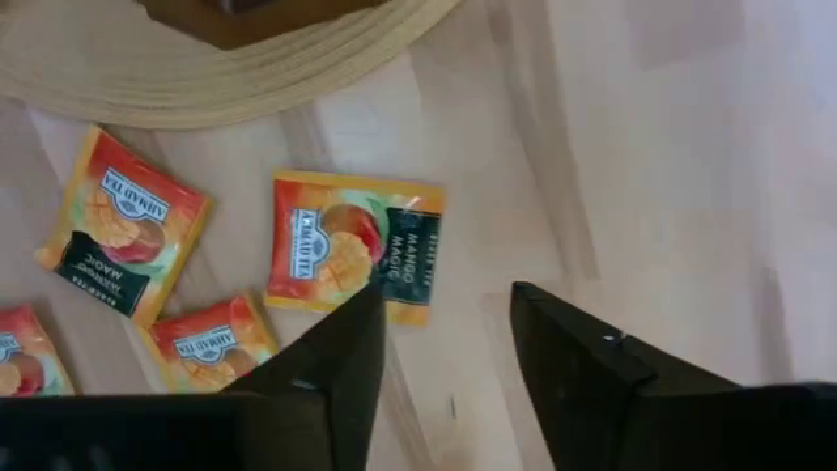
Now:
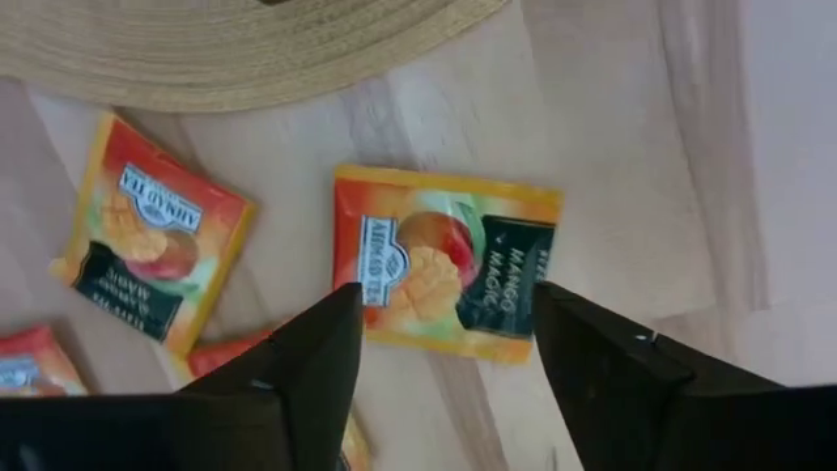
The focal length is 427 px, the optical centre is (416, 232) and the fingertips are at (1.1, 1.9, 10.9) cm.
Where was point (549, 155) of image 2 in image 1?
[434, 162]
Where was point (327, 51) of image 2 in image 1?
[269, 85]
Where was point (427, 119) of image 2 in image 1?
[343, 135]
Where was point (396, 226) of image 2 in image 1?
[321, 216]
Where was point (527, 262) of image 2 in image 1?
[420, 243]
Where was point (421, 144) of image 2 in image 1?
[340, 154]
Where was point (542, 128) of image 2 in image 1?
[428, 143]
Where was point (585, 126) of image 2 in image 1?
[459, 142]
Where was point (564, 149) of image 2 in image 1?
[445, 159]
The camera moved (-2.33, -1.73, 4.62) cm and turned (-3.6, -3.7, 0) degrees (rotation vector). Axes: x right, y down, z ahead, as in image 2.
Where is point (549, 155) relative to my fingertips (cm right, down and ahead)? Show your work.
Same point in image 1: (434, 162)
Lens distortion: small
Without the rotation = (434, 162) rotated by (3.6, 3.7, 0) degrees = (462, 134)
Parallax in x = 462 − 549 = -87 px
Pixels from centre = 462 − 416 = 46 px
Depth = (focal length × move right − pixels from centre × move ahead) ÷ parallax = (427 × (-2.33) − 46 × 4.62) ÷ (-87) = (-994.91 − 212.52) ÷ (-87) = -1207.43 ÷ (-87) = 13.9 cm
Right of the camera = (x − centre x) × depth ÷ focal length = (549 − 416) × 13.9 ÷ 427 = 4.3 cm
Down from the camera = (y − centre y) × depth ÷ focal length = (155 − 232) × 13.9 ÷ 427 = -2.5 cm
Offset = (right, down, depth) − fingertips = (4.3, -2.5, 13.9) − (1.1, 1.9, 10.9) = (3.2, -4.4, 3.0) cm
Between the fingers? no
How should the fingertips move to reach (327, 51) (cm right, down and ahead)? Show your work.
Same point in image 1: (269, 85)
Lens distortion: small
Without the rotation = (269, 85) rotated by (3.6, 3.7, 0) degrees = (296, 58)
Parallax in x = 296 − 327 = -31 px
Pixels from centre = 296 − 416 = -120 px
Depth = (focal length × move right − pixels from centre × move ahead) ÷ parallax = (427 × (-2.33) − (-120) × 4.62) ÷ (-31) = (-994.91 − (-554.4)) ÷ (-31) = -440.51 ÷ (-31) = 14.2 cm
Right of the camera = (x − centre x) × depth ÷ focal length = (327 − 416) × 14.2 ÷ 427 = -3.0 cm
Down from the camera = (y − centre y) × depth ÷ focal length = (51 − 232) × 14.2 ÷ 427 = -6.0 cm
Offset = (right, down, depth) − fingertips = (-3.0, -6.0, 14.2) − (1.1, 1.9, 10.9) = (-4.1, -7.9, 3.3) cm
Between the fingers? no
